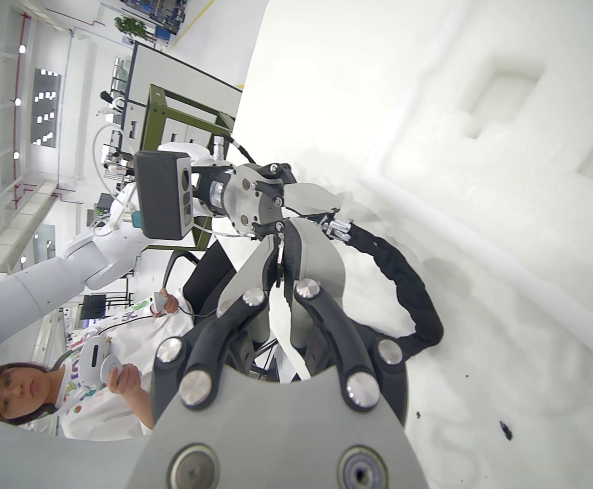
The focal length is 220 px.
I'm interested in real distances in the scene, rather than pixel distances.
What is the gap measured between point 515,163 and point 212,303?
764mm

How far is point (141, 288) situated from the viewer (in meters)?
4.815

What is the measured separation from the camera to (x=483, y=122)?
0.152 meters

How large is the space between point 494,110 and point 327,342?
0.670ft

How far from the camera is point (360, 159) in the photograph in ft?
0.894

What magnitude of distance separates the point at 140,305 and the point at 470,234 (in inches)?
42.45

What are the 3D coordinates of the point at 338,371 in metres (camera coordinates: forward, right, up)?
(0.062, 0.014, -0.038)

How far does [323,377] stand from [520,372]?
20.1 cm

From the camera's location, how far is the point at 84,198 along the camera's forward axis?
5.397 metres

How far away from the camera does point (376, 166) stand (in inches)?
8.22

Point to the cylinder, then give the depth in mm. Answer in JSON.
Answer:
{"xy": [338, 227], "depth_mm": 193}

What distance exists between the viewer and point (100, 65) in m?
4.529

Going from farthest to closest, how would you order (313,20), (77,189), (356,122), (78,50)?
(77,189) > (78,50) > (313,20) > (356,122)

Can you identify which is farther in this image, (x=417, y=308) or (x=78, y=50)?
(x=78, y=50)

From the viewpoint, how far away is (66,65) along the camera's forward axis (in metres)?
4.253

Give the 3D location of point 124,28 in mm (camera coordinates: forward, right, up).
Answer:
(4261, -3511, 4507)

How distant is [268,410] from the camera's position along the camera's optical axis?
2.09 inches

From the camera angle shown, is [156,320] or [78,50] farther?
[78,50]
